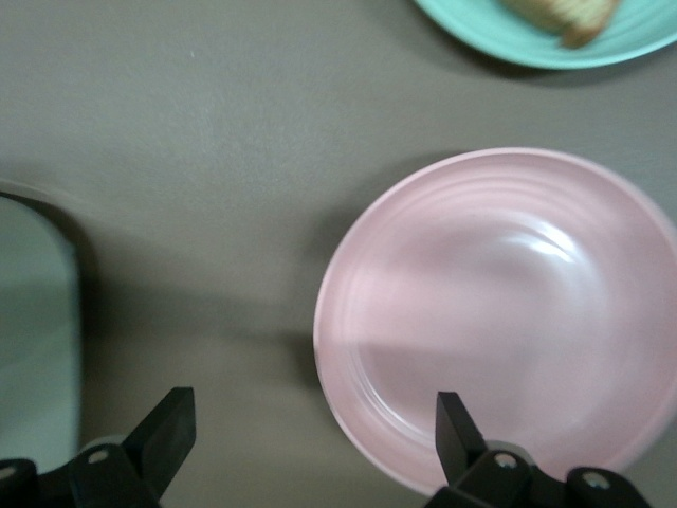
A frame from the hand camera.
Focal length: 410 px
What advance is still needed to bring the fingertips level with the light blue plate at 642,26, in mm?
53 mm.
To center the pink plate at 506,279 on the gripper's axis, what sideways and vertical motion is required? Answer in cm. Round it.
Right: 11 cm; up: 4 cm.
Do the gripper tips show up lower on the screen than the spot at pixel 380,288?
Yes.
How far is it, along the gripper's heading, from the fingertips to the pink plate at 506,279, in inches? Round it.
3 in.
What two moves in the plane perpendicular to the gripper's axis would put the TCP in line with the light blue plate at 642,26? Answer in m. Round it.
Right: 0.16 m; up: 0.17 m.
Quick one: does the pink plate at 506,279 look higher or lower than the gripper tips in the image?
Higher.
